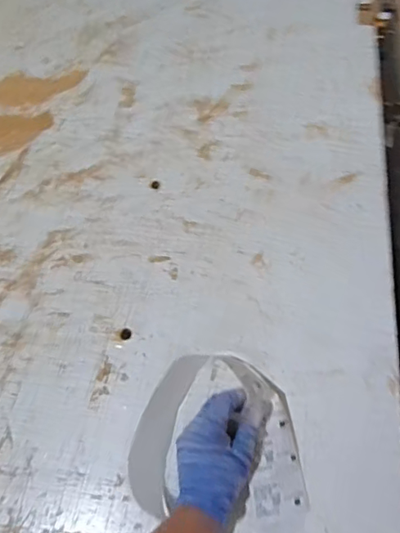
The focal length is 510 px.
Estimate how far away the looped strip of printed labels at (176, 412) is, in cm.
55.5
